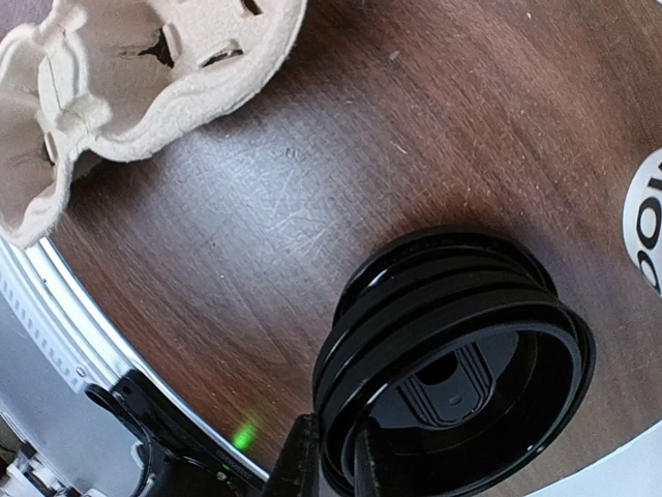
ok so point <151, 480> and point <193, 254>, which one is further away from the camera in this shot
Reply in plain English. Between point <151, 480> and point <193, 254>, the object deeper in the scene is point <151, 480>.
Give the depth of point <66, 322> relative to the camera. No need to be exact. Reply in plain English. Point <66, 322> sits 209 millimetres from the camera.
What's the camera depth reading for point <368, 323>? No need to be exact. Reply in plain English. Point <368, 323> sits 99 millimetres from the camera.
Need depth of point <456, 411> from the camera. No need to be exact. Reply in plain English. The distance from the camera to point <456, 411> comes out to 119 millimetres.
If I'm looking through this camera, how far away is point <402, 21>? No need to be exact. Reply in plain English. Looking through the camera, point <402, 21> is about 111 millimetres away.
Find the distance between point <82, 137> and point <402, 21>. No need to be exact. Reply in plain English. Taking depth into account, point <82, 137> and point <402, 21> are 130 millimetres apart.
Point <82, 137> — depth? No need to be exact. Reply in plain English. The camera is separated from point <82, 137> by 107 millimetres.
